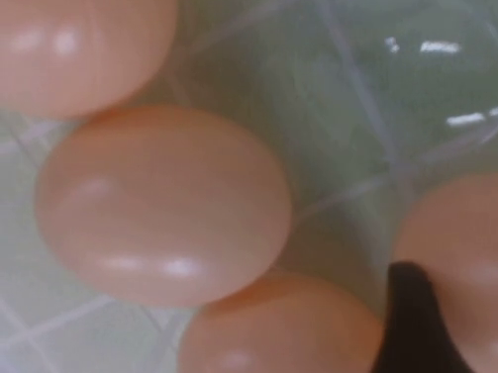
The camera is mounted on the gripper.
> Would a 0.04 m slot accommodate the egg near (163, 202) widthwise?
no
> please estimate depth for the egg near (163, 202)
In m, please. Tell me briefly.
Looking through the camera, the egg near (163, 202) is about 0.120 m away.
